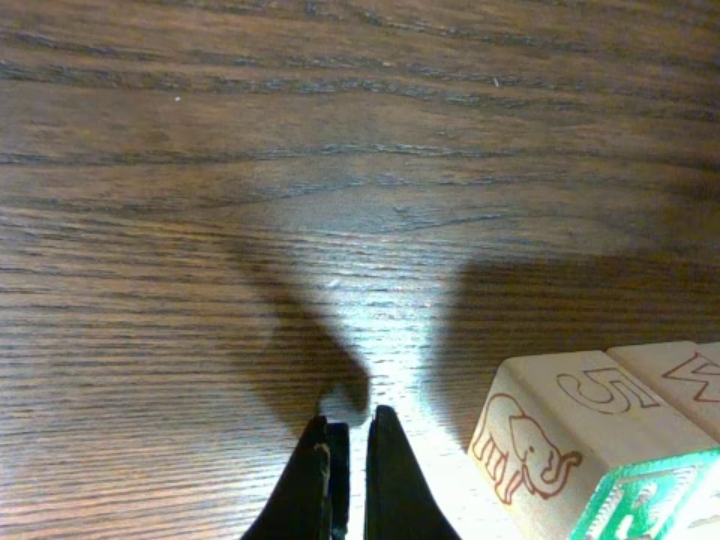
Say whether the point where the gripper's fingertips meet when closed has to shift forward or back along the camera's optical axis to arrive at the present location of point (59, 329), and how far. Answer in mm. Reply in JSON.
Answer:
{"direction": "back", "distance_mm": 24}

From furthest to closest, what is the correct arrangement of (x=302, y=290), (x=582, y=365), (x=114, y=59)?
1. (x=582, y=365)
2. (x=302, y=290)
3. (x=114, y=59)

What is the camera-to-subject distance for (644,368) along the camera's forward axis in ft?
0.371

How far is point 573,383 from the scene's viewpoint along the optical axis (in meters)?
0.104

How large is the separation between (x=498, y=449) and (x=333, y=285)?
55 millimetres

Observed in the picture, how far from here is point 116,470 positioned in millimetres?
86

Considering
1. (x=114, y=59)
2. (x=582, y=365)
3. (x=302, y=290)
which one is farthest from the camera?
(x=582, y=365)

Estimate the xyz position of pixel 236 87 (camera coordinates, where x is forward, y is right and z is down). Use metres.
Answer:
(0.065, -0.017, -0.024)

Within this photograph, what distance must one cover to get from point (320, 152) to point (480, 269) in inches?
1.57

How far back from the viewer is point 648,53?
0.085m

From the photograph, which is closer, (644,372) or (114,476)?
(114,476)

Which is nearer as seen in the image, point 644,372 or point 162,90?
point 162,90

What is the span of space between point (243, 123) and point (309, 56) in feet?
0.042

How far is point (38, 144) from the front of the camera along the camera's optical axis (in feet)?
0.195

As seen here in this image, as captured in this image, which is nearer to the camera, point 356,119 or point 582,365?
point 356,119

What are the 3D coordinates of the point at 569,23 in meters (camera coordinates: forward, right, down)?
(0.077, 0.033, -0.039)

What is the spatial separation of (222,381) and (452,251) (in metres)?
0.047

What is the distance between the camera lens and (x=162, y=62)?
0.198 feet

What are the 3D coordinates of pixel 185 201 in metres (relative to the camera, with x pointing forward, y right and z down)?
(0.069, -0.025, -0.010)

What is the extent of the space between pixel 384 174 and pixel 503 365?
5.4 centimetres

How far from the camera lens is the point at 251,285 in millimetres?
79

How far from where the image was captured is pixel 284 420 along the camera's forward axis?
3.71 inches

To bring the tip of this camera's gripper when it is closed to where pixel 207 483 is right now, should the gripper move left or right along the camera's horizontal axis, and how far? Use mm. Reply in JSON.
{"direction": "left", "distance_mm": 25}

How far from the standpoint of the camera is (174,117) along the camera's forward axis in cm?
6.4

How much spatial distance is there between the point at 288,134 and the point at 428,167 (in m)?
0.024

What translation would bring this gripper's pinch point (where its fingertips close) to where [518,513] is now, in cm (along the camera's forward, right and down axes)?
(0.6, 3.8, 1.6)

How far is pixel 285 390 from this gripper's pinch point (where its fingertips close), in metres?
0.015
